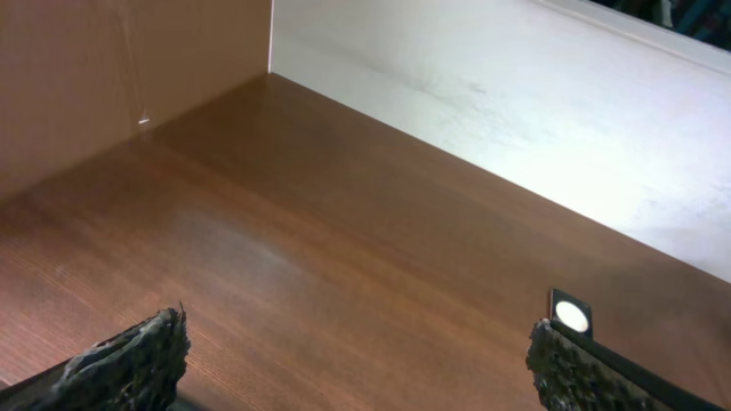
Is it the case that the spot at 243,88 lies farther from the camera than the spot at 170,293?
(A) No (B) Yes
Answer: B
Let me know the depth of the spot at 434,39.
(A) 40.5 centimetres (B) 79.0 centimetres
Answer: B
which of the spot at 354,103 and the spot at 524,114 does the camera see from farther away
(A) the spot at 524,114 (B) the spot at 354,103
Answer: B
